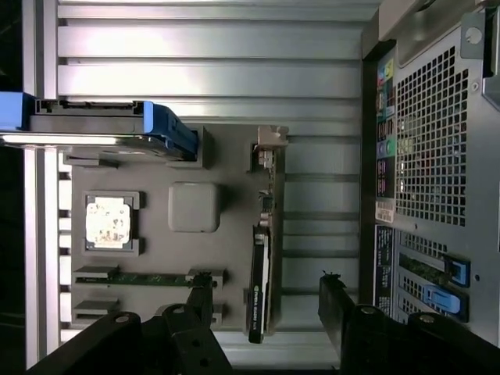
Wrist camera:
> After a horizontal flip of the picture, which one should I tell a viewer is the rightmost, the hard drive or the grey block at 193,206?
the hard drive
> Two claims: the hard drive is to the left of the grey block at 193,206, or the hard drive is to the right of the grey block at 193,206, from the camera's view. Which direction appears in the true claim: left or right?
left
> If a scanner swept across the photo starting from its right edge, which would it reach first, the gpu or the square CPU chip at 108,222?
the gpu
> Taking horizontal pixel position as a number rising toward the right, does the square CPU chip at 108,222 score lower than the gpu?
yes
